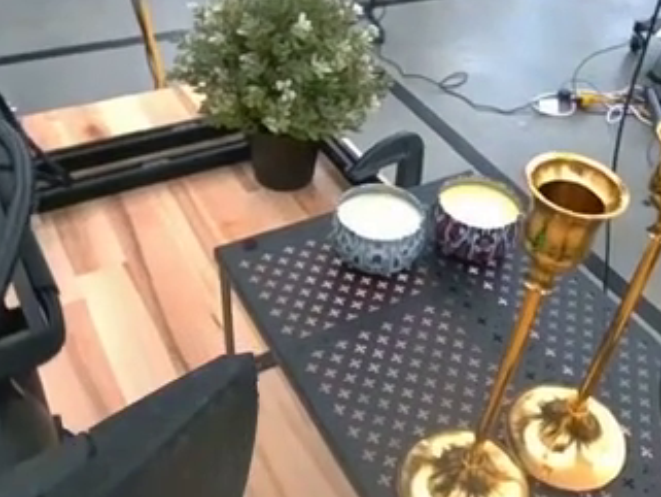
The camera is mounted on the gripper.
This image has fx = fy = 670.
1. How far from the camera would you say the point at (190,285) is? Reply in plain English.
62 cm, roughly.
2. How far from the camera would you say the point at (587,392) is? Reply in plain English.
33 cm, roughly.
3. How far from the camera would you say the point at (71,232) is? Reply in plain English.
67 cm, roughly.
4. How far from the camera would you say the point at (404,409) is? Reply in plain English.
37 cm, roughly.
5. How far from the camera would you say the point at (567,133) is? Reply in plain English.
241 cm, roughly.
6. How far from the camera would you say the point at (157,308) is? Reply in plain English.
60 cm, roughly.
